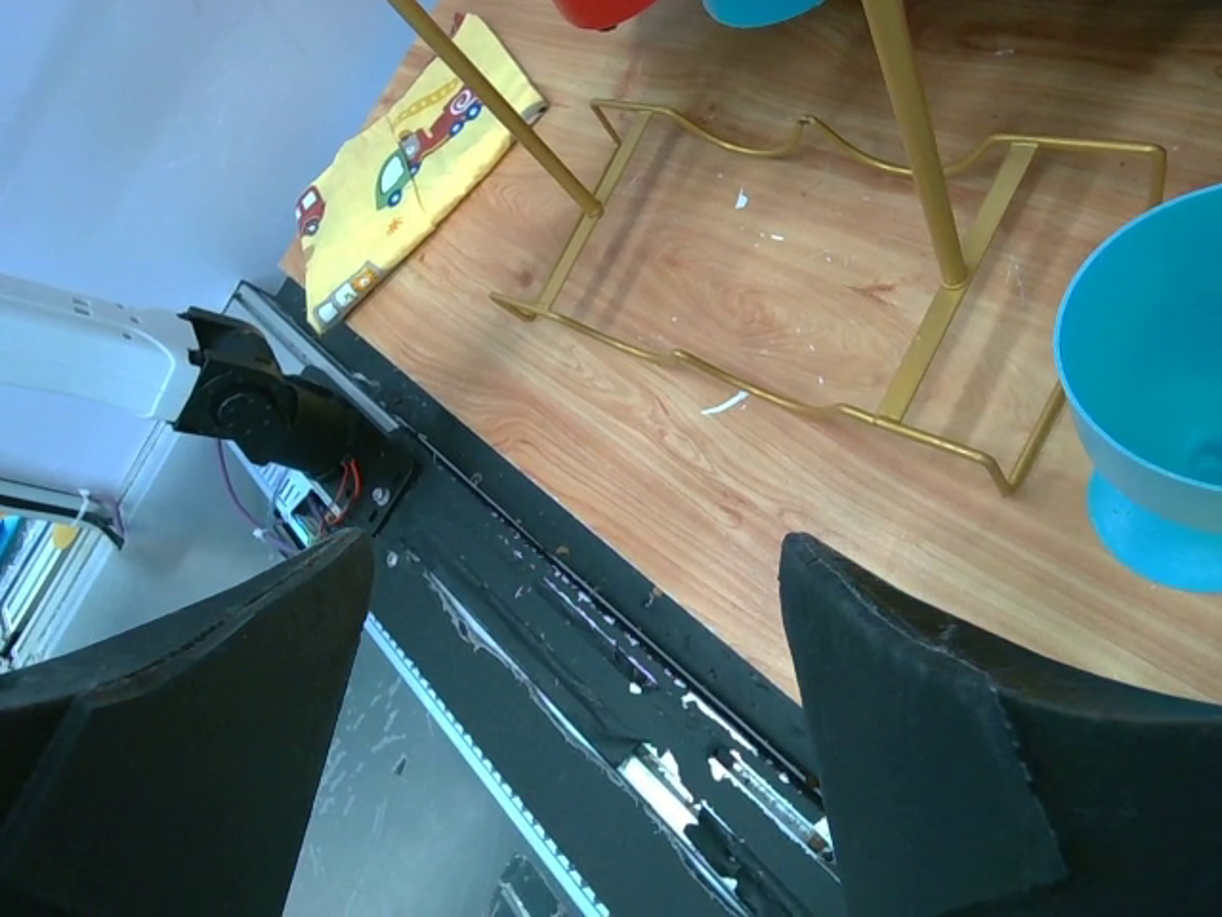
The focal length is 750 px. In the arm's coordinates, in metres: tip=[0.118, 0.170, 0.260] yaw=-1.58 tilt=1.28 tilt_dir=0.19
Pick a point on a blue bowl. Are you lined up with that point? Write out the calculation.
Blue bowl: at (1138, 323)
Where the gripper would land if lowered vertically: (877, 655)
Gap right in the picture ≈ 0.115 m
Gap up in the picture ≈ 0.078 m
Picture right, in the arm's axes = (cos(yaw), sin(yaw)) = (cos(-1.58), sin(-1.58)) = (-0.009, -1.000)
Picture up, in the arm's axes = (-sin(yaw), cos(yaw)) = (1.000, -0.009)
Move = gap right × picture right + gap up × picture up = 0.115 × (-0.009, -1.000) + 0.078 × (1.000, -0.009) = (0.077, -0.116) m
Goal = tip + move = (0.118, 0.170) + (0.077, -0.116) = (0.195, 0.054) m
Distance to move = √(0.077² + (-0.116)²) = 0.139 m
Lined up (within 0.02 m)? 0.139 ≥ 0.02, so no
